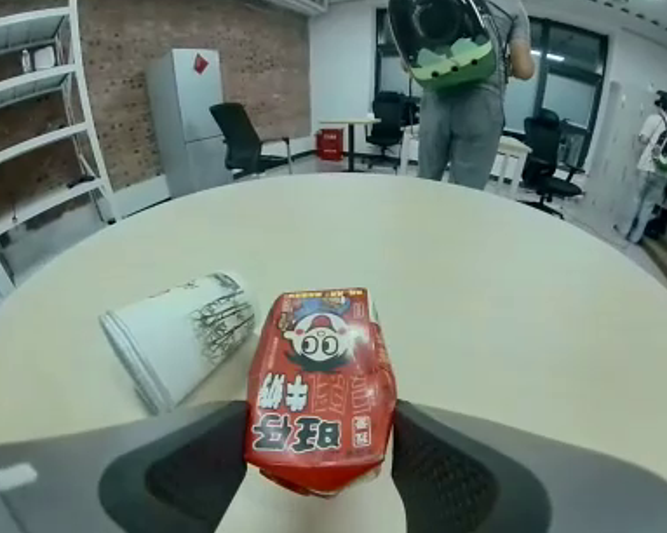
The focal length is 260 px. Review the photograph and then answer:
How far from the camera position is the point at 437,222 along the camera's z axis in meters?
0.41

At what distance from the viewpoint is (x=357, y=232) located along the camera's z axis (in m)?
0.37

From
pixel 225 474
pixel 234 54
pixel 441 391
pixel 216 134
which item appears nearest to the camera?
pixel 225 474

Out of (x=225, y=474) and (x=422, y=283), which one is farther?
(x=422, y=283)

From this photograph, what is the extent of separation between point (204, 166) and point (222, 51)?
5.677 feet

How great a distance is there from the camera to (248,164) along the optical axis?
2.21 metres

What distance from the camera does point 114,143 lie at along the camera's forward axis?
78.27 inches

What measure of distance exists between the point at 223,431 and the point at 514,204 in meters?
0.62

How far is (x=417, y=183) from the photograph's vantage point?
58.4 centimetres

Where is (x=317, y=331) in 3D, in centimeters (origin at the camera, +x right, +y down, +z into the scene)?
(-0.6, 2.7, 10.7)

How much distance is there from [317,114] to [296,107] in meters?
0.51

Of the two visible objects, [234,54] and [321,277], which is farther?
[234,54]

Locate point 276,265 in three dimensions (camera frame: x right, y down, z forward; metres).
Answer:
(-0.066, -0.001, 0.297)

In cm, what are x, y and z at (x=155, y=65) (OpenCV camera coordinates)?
(-162.5, -189.5, 182.7)

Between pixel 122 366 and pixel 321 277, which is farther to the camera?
pixel 321 277

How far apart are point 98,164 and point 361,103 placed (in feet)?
13.61

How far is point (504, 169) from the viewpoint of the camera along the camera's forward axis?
2534 millimetres

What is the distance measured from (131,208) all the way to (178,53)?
5.246 feet

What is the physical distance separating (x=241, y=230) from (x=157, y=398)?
0.29 metres

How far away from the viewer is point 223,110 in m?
1.93

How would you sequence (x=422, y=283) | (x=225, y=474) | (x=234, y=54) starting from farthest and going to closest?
(x=234, y=54)
(x=422, y=283)
(x=225, y=474)

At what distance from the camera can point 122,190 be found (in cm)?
221.4

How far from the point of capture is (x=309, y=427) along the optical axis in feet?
0.28
